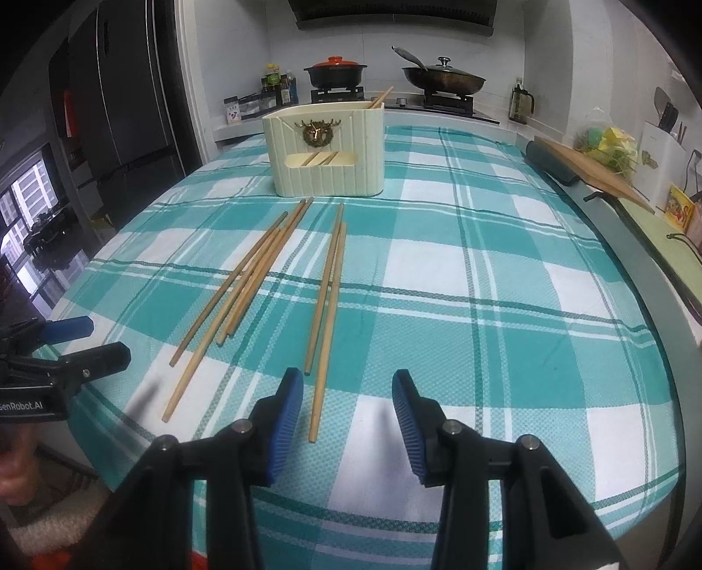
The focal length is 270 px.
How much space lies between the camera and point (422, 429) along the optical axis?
8.0cm

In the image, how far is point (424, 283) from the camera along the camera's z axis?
22.8 cm

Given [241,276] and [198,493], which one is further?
[241,276]

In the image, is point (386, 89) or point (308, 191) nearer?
point (308, 191)

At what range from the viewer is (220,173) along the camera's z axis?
0.496m

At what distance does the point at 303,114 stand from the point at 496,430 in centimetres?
36.5

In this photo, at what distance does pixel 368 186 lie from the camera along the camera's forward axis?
0.336 meters

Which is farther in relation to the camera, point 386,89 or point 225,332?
point 386,89

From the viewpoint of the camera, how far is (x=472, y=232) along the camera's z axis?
280 mm

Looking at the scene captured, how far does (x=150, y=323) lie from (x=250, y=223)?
177mm

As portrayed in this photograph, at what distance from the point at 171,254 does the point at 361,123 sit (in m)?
0.287

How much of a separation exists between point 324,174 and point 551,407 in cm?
35.3

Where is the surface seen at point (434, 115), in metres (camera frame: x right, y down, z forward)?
(0.256, -0.544, 0.613)

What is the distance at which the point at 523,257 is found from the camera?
247 mm

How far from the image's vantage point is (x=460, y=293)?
21.7 cm

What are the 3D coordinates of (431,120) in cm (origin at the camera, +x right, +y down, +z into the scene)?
(24.4, -52.7, 61.8)

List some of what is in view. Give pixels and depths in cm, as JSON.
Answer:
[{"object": "cream holder", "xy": [327, 149], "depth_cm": 30.1}]

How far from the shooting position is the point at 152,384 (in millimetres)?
166
